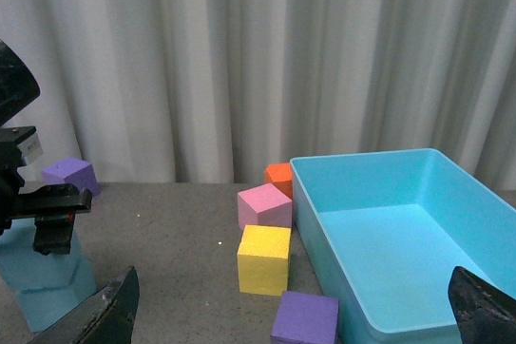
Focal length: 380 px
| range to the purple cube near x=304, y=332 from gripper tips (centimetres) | 27 |
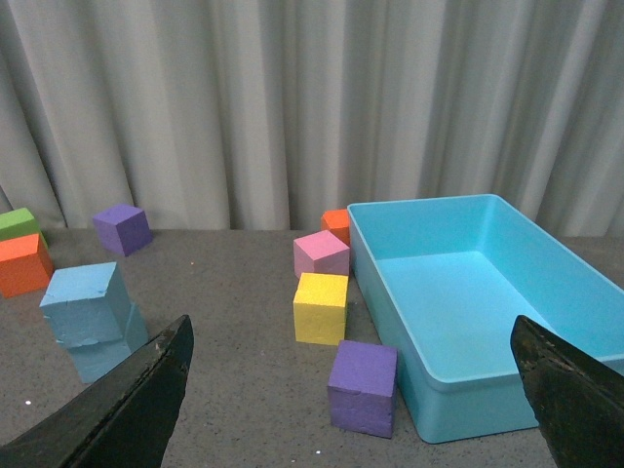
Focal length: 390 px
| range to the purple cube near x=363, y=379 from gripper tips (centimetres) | 27 |
